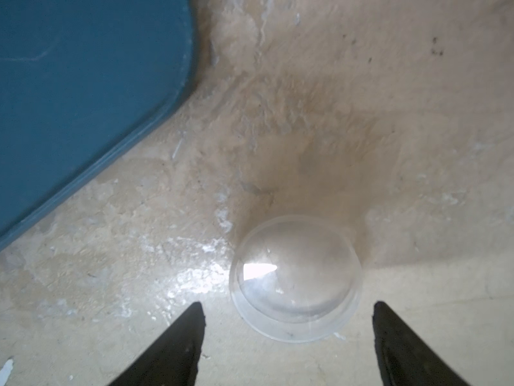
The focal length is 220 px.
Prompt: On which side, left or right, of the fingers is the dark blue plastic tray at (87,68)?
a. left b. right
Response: a

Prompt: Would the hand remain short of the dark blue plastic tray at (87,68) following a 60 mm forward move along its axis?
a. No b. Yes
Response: a

